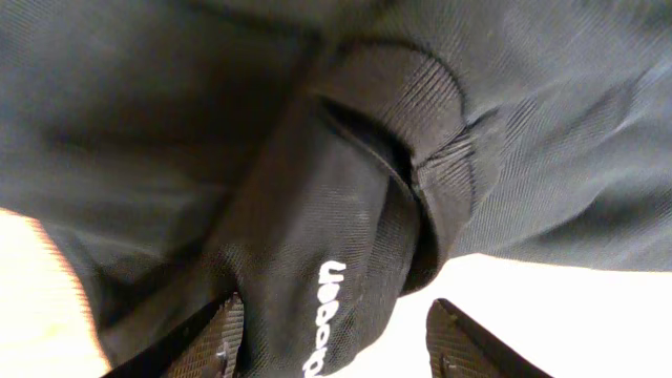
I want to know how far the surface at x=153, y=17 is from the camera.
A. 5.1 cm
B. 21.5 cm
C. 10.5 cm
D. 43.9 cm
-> C
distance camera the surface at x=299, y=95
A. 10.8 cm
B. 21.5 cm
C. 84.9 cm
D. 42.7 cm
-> A
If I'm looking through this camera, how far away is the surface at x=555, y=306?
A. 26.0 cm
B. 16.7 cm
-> B
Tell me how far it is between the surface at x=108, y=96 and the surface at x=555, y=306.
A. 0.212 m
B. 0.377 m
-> A
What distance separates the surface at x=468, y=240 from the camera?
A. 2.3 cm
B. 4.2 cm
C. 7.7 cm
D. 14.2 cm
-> D
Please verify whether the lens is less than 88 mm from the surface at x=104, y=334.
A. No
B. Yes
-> A
